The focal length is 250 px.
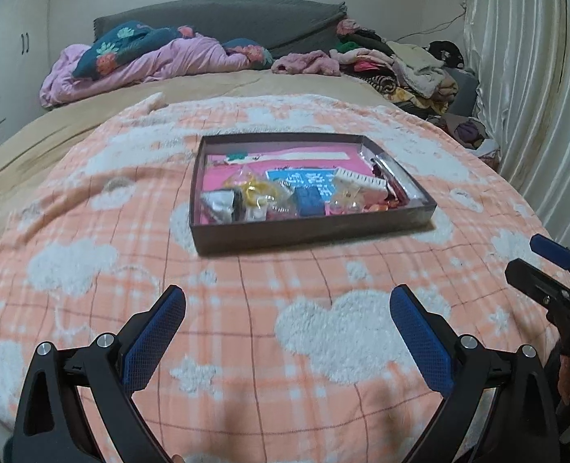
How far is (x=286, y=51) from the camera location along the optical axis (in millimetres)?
1613

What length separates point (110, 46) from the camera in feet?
2.73

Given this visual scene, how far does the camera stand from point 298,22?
58.22 inches

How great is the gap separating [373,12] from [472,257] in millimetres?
2324

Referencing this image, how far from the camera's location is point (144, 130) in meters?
0.49

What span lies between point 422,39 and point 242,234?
8.248 ft

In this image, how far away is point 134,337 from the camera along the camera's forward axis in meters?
0.07

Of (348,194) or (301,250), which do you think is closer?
(301,250)

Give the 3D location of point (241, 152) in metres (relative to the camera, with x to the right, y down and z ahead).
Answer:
(-0.074, -0.134, 0.412)

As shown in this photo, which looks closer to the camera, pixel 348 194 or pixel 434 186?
pixel 348 194

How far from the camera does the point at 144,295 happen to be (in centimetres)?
20.0

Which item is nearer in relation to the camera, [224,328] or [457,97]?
[224,328]

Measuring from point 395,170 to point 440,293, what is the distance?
168 mm

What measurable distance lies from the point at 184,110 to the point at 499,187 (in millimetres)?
833

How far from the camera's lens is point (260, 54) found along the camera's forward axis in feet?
4.08

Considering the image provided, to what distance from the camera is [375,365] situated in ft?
0.59

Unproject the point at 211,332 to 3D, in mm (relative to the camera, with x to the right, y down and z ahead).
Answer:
(-59, 83, 188)

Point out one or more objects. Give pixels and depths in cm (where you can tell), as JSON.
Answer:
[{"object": "curtain", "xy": [553, 123]}, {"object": "shallow dark box", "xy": [311, 233], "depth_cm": 26.3}]
